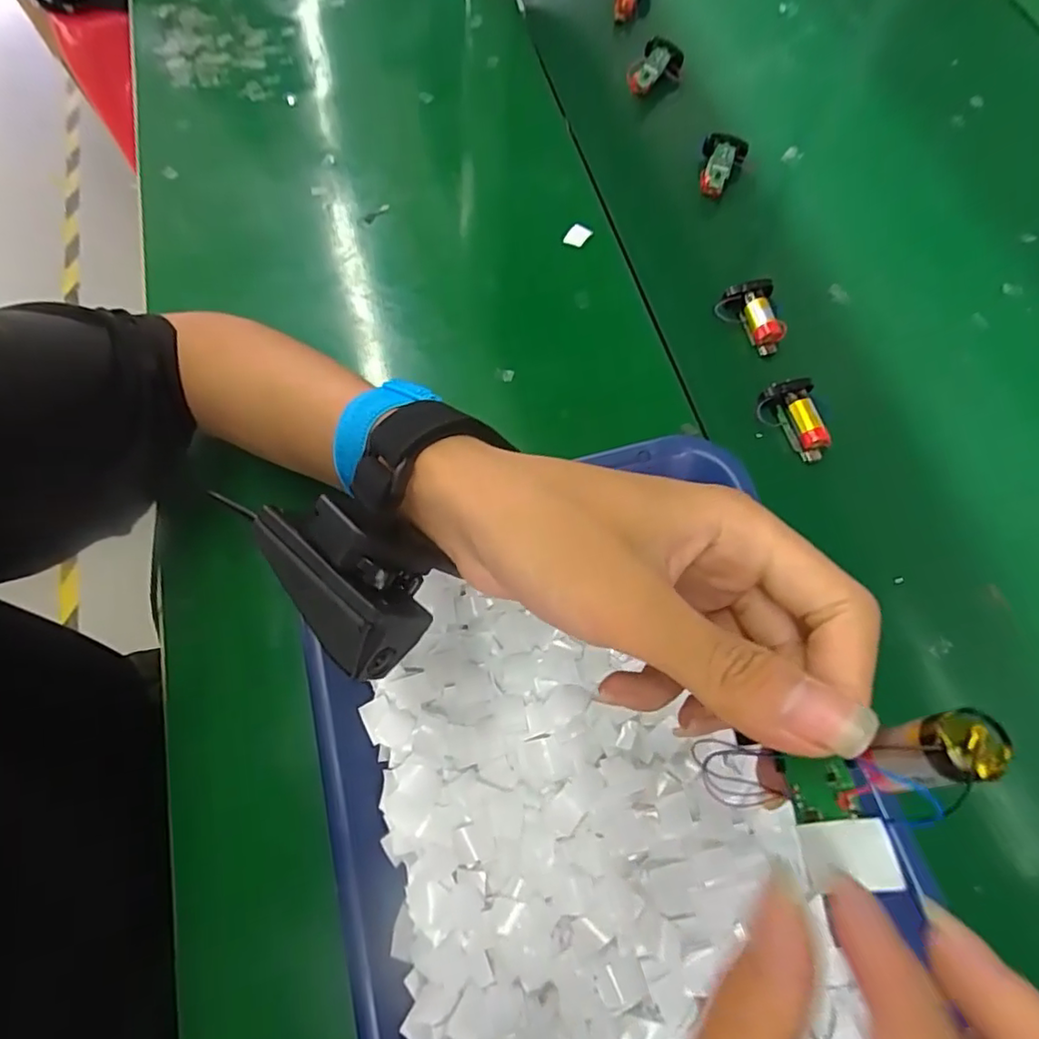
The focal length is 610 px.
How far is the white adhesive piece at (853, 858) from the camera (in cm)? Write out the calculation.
Opposite edges: (797, 825), (907, 887)
Real size ≈ 3.0 cm
Size in the image = √((907 − 797)² + (887 − 825)²) = 126 px
Distance from the camera = focal length × real size ÷ size in the image = 610 × 3.0 ÷ 126 = 14.5 cm
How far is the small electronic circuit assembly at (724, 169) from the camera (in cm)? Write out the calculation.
Opposite edges: (731, 135), (704, 196)
Real size ≈ 5.2 cm
Size in the image = √((731 − 704)² + (196 − 135)²) = 67 px
Distance from the camera = focal length × real size ÷ size in the image = 610 × 5.2 ÷ 67 = 47.3 cm
